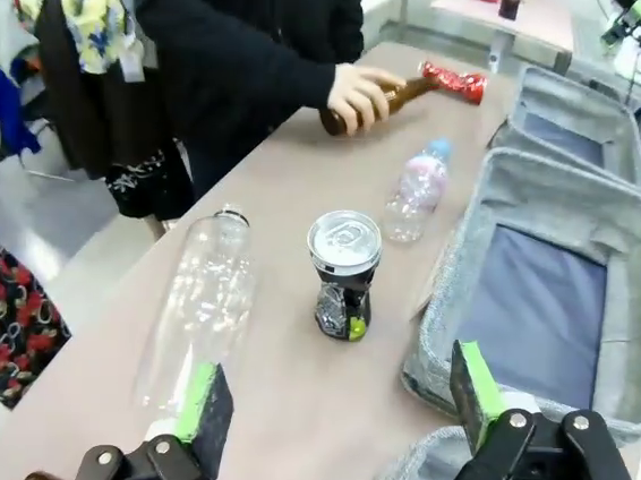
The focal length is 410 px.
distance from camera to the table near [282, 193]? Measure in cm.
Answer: 51.7cm
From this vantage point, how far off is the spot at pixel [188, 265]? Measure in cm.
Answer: 42.7cm
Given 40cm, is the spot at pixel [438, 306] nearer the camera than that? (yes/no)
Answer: Yes
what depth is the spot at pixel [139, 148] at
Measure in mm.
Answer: 1015mm
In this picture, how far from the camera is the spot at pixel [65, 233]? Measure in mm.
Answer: 1669mm
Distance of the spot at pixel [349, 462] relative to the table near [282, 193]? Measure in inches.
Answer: 13.0in
